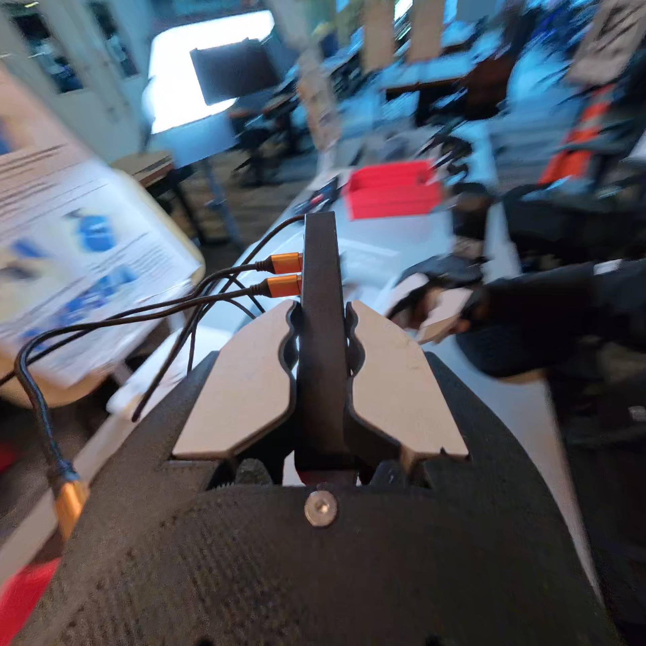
Comparing pixel (133,13) and pixel (454,175), the more distant object is pixel (133,13).
Pixel (504,98) lies at roughly 2.41m from the camera.
Relative to the camera, pixel (490,92) sits at a depth of 2.37m.
